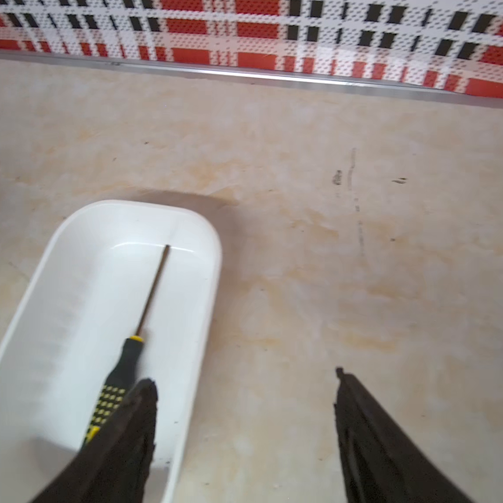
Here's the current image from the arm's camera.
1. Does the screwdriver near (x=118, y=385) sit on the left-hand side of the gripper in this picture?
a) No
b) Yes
b
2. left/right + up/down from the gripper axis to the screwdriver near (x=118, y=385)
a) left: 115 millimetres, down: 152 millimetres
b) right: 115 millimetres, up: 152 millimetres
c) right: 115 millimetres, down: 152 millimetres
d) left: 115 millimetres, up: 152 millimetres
a
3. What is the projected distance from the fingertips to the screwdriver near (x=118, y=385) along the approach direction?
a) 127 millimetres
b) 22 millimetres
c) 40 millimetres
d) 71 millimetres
a
